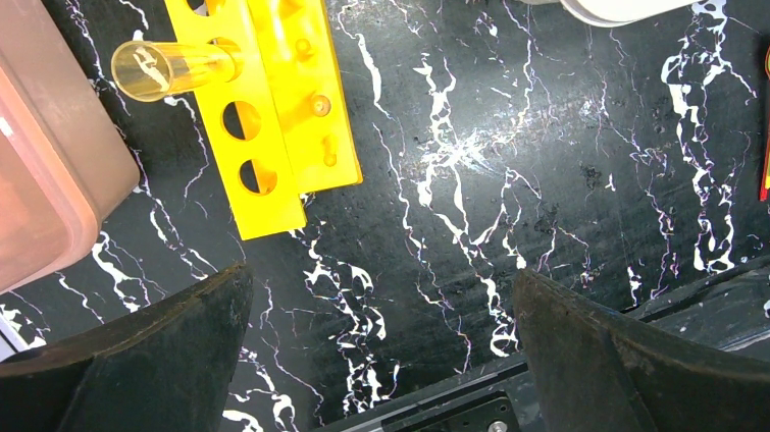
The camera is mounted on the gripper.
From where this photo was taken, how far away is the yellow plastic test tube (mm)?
It's about 137 mm away.
